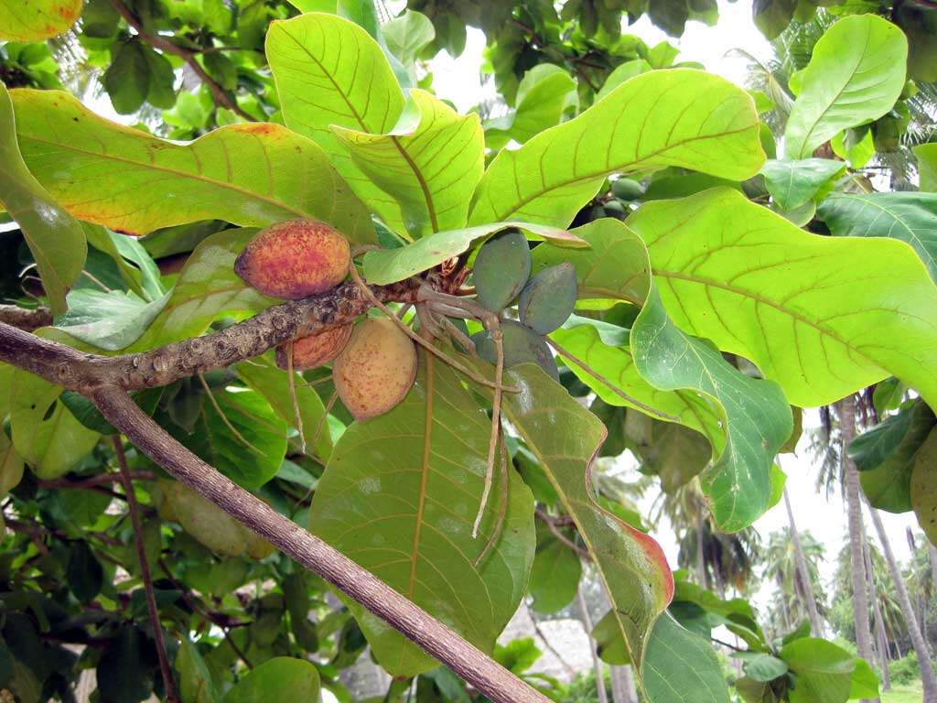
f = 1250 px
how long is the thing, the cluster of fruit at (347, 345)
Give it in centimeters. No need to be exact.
It comes to about 11 cm.
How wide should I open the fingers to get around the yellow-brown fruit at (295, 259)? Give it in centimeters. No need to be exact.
Maybe 4 cm.
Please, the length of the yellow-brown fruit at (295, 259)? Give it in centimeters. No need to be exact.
6 cm end to end.
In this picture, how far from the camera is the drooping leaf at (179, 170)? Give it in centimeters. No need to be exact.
Approximately 62 cm.
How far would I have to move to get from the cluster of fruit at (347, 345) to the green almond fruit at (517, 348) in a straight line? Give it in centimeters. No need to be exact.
approx 9 cm
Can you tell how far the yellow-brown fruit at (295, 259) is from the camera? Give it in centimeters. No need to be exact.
Around 60 cm.
